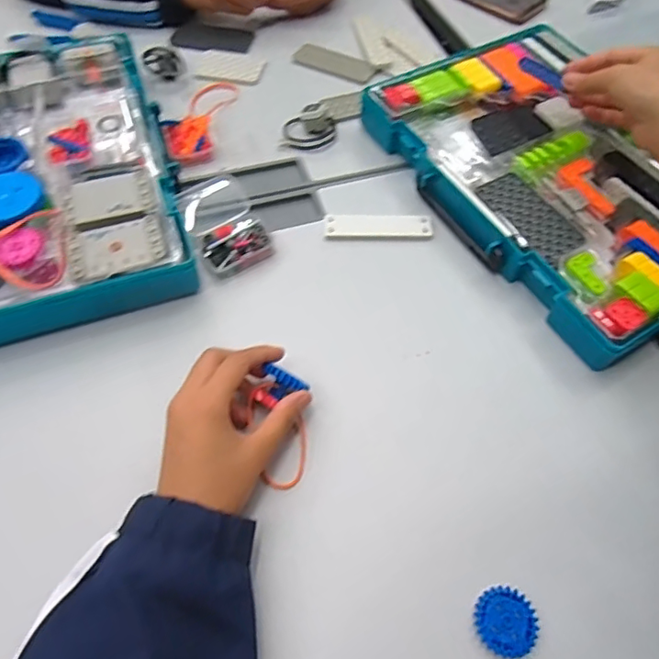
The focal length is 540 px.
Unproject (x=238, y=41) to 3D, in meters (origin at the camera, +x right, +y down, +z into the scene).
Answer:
(-0.115, -0.362, 0.682)

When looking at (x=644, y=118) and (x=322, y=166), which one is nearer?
(x=644, y=118)

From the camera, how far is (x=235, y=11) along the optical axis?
68.0 cm

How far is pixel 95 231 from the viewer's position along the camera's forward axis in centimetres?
45.3

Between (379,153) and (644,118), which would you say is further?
(379,153)

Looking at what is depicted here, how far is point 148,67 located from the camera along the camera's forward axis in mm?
624

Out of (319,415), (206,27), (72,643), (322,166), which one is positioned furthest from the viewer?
(206,27)

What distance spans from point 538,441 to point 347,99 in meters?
0.424

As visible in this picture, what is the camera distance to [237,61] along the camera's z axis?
65.3 centimetres

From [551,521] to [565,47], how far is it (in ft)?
1.684

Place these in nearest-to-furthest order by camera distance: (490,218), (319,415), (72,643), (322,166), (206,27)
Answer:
(72,643), (319,415), (490,218), (322,166), (206,27)

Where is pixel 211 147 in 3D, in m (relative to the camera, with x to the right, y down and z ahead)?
(-0.122, -0.188, 0.559)

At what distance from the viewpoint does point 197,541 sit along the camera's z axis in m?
0.321

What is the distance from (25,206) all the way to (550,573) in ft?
1.652

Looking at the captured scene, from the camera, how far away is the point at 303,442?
40.7cm

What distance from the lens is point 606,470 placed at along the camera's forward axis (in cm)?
39.4

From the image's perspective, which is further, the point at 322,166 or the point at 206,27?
the point at 206,27

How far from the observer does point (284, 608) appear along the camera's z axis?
354mm

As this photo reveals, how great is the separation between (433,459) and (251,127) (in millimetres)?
400

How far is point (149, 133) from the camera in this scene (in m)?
0.539

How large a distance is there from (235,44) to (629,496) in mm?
649

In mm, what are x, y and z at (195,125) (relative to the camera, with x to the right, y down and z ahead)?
(-140, -214, 568)

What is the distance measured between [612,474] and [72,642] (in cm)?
36.5
